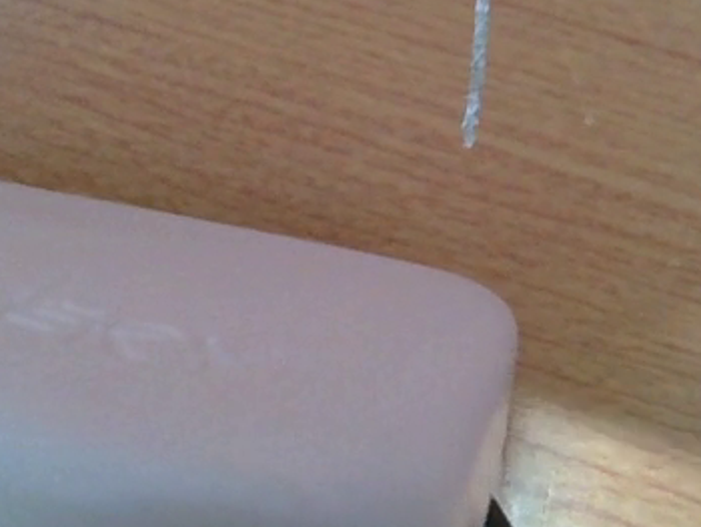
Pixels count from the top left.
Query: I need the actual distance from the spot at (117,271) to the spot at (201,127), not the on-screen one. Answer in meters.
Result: 0.031m
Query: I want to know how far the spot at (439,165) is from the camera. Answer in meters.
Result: 0.105m
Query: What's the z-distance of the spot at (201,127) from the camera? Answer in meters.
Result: 0.114m
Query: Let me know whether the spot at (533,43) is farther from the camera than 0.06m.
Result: Yes
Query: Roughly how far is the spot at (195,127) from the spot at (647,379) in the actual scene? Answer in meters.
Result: 0.072m
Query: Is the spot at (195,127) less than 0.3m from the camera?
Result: Yes
